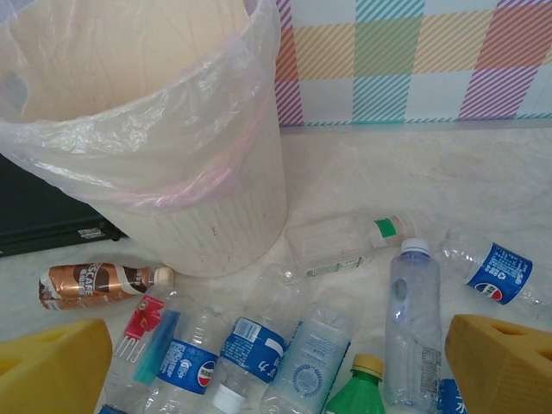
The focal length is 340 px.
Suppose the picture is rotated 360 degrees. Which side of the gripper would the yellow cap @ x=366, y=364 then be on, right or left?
right
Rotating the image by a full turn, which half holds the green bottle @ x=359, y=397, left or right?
right
